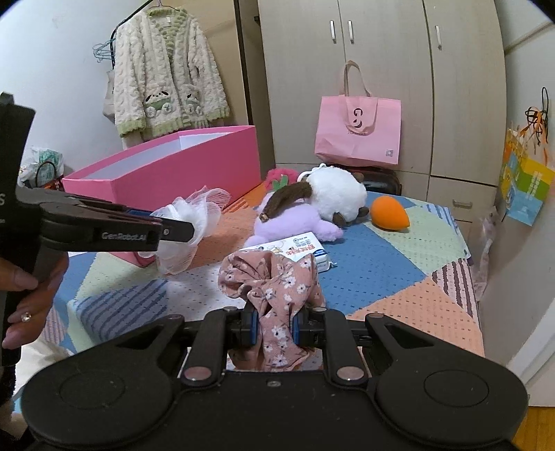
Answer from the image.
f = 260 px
Which is the smaller physical object here, the sponge or the white plush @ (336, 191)? Answer: The sponge
Moving the floral cloth @ (276, 284) toward the pink box @ (149, 174): is that a move to the left or to the right in this view? Answer: Left
Determine whether the sponge must move left or right to become horizontally centred in the image. Answer: Left
Take the floral cloth @ (276, 284) as the reference point: in the frame, is the pink box @ (149, 174) up or down from it? Answer: Up
With the white plush as the goal, is the required motion of the pink box @ (149, 174) to the left or to the right in the image? Answer: Right
The floral cloth @ (276, 284) is the target. Does the white plush need to go farther from the camera or closer to it to reach it? Answer with one word. Answer: Closer
Depth from the camera, the sponge as reference: is the floral cloth @ (276, 284) closer or farther? Answer: Closer
